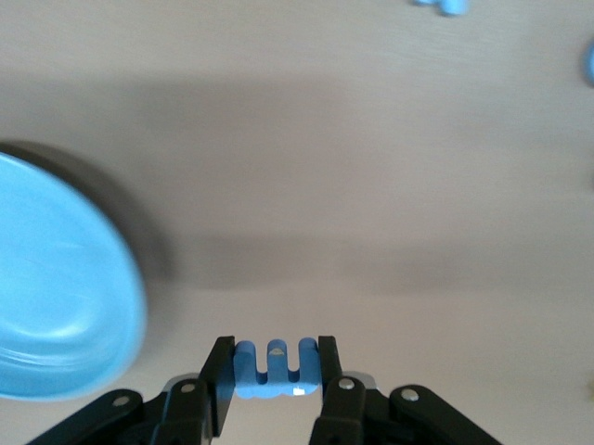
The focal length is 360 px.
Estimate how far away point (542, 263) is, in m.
0.243
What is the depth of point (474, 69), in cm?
19.8
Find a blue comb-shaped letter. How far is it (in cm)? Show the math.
Location: (275, 372)
Edges: (275, 339), (278, 396)
Size in pixels = sqrt((278 - 275)**2 + (396 - 339)**2) = 57 px
Actual size ~ 2.2 cm
Depth = focal length * actual size / size in pixels = 360 * 2.2 / 57 = 13.9 cm
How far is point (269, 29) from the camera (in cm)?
19.4
